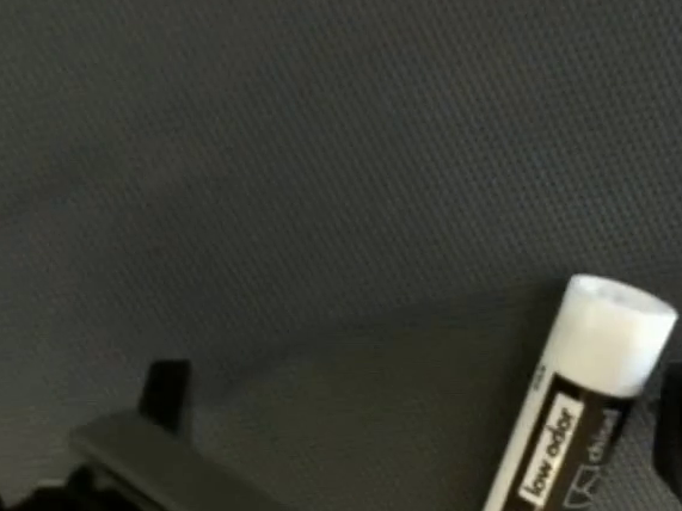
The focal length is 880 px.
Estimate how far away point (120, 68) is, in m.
0.156
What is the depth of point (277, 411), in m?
0.175
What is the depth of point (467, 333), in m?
0.168
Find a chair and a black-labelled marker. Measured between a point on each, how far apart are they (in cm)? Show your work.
Chair: pixel (212, 73), depth ≈ 15.5 cm
Black-labelled marker: pixel (567, 448), depth ≈ 16.3 cm
Difference across the image ≈ 9.5 cm
Depth difference = 16.3 - 15.5 = 0.8 cm
Straight-line distance = sqrt(difference across the image^2 + depth difference^2) = sqrt(9.5^2 + 0.8^2) = 9.5 cm
